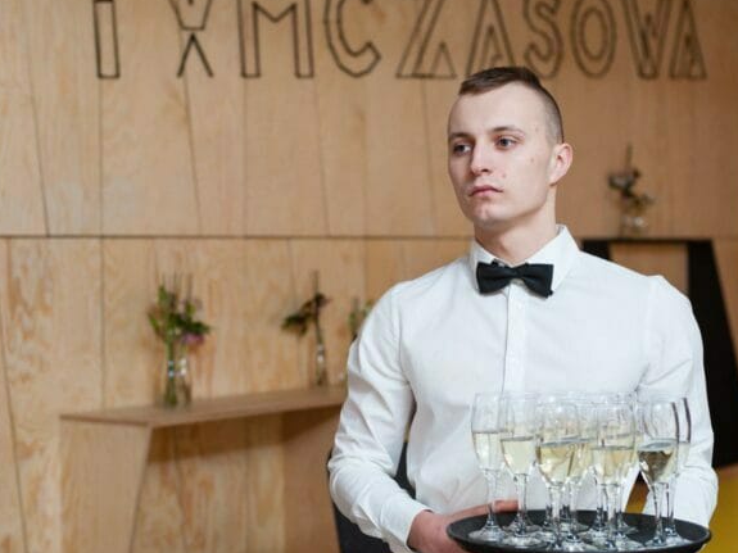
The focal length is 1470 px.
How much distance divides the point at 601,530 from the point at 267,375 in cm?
287

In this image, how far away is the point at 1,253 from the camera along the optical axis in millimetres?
4064

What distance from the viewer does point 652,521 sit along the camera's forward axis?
226 cm

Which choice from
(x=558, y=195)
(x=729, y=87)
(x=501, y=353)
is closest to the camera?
(x=501, y=353)

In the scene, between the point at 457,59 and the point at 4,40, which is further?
the point at 457,59

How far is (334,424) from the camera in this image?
4982mm

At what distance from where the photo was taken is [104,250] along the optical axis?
172 inches

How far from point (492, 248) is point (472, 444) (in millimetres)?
325

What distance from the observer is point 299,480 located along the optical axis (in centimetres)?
500

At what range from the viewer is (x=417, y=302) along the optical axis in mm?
2394

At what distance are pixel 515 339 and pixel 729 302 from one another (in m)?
5.45

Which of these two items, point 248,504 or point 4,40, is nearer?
point 4,40

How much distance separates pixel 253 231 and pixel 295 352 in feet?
1.53

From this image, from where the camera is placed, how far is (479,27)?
19.2ft

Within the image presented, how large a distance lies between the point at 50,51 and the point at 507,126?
2.34m

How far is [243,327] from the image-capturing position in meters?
4.86

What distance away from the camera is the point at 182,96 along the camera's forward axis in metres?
4.64

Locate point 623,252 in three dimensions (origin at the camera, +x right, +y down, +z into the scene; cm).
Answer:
(114, -11, 662)

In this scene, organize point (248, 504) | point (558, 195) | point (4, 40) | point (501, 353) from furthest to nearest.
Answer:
point (558, 195) > point (248, 504) > point (4, 40) > point (501, 353)

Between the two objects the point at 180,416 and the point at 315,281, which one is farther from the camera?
the point at 315,281

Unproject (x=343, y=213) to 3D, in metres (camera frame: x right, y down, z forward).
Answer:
(-0.09, -0.22, 5.21)

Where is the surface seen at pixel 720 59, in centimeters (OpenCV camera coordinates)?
(178, -110, 751)

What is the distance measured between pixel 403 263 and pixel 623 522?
329 centimetres
